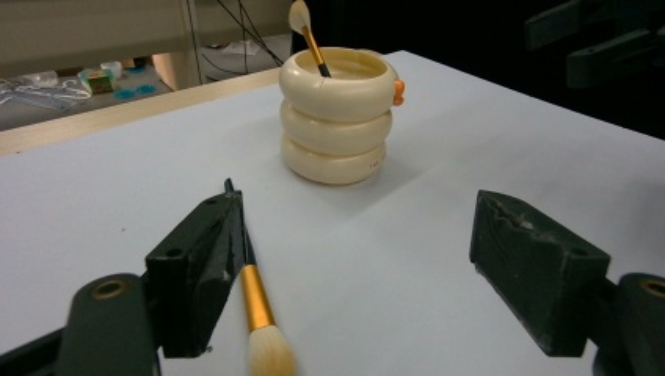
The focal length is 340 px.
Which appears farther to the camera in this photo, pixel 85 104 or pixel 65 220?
pixel 85 104

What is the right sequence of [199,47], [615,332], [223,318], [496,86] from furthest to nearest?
1. [199,47]
2. [496,86]
3. [223,318]
4. [615,332]

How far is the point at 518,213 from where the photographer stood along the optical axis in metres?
0.08

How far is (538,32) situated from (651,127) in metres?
0.83

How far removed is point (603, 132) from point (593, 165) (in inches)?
4.06

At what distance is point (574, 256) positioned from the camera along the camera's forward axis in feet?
0.22

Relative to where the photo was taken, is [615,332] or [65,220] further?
[65,220]

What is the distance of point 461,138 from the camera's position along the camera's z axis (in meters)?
0.41

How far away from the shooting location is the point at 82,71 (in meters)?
1.84

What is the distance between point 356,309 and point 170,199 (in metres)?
0.18

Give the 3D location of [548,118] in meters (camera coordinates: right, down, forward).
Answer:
(0.302, -0.099, 0.474)

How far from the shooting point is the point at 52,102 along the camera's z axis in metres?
1.71

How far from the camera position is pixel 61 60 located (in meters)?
1.27

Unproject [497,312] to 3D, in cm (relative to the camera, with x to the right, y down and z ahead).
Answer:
(11.1, 8.3, 22.6)

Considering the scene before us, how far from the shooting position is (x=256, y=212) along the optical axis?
0.28 m

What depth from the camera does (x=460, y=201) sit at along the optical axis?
315mm

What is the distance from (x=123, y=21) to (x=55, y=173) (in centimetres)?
133.7
